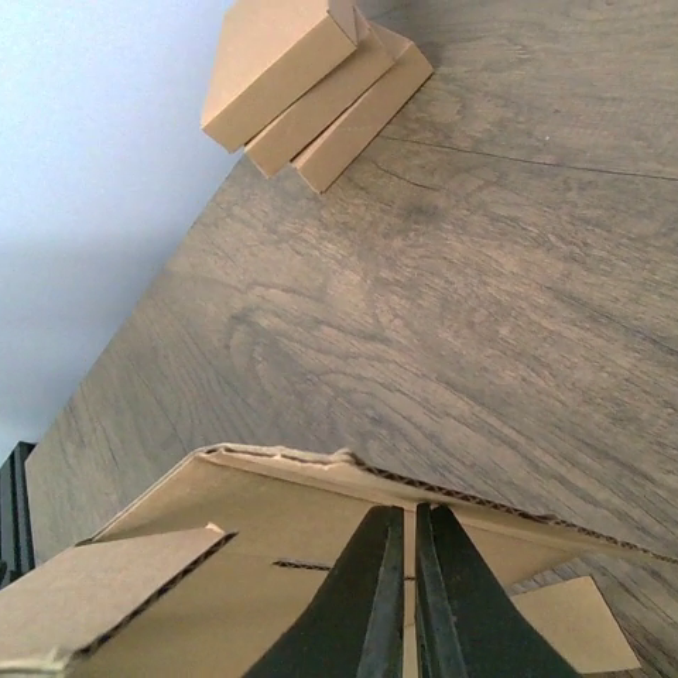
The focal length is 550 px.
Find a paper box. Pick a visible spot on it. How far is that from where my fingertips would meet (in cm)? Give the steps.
Where the fingertips would meet: at (409, 538), depth ~ 9.5 cm
Paper box: at (304, 120), depth ~ 42.0 cm
Ahead = object depth - fingertip depth = 42.0 - 9.5 = 32.5 cm
Right of the fingertips ~ -7.5 cm
Down from the fingertips ~ -20.1 cm
Total distance = sqrt(ahead**2 + right**2 + down**2) = sqrt(32.5**2 + (-7.5)**2 + (-20.1)**2) = 38.9 cm
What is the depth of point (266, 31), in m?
0.423
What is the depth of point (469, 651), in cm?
5.4
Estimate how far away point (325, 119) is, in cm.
42.3
